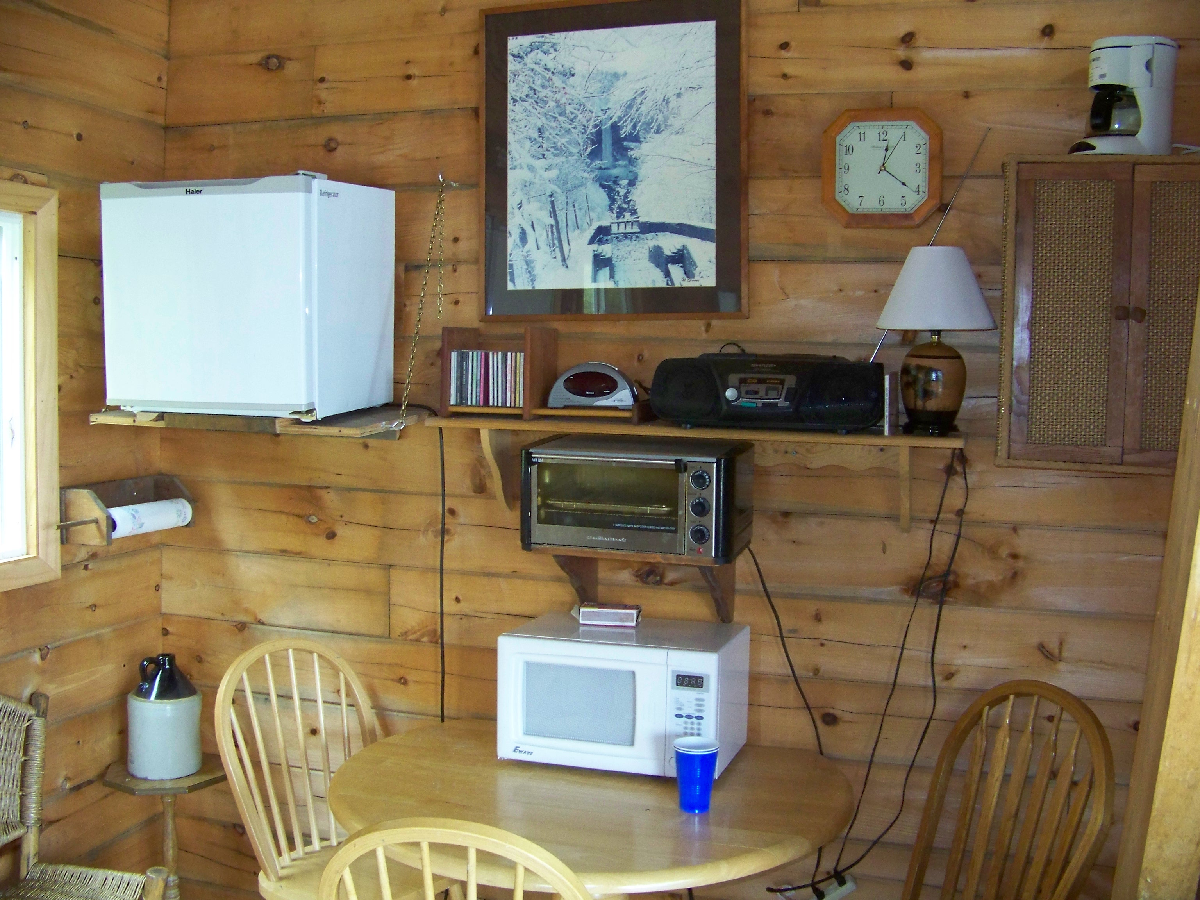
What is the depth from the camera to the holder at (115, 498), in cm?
312.7
